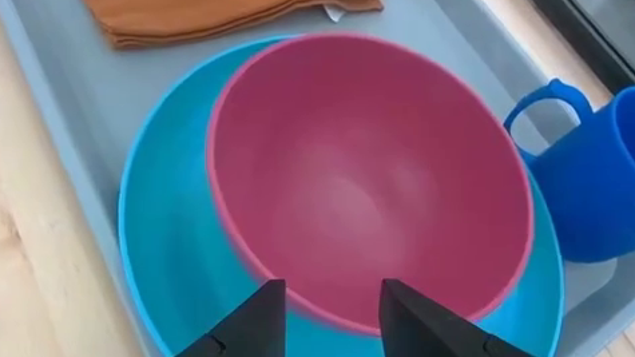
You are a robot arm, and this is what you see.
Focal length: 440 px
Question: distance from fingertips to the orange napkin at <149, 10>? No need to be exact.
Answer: 0.27 metres.

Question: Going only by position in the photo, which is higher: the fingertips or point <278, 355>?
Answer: The fingertips.

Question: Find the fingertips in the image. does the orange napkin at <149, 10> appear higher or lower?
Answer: Higher.

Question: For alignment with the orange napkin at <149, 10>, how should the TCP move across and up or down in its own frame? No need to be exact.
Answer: Left by 0.11 metres; up by 0.09 metres.

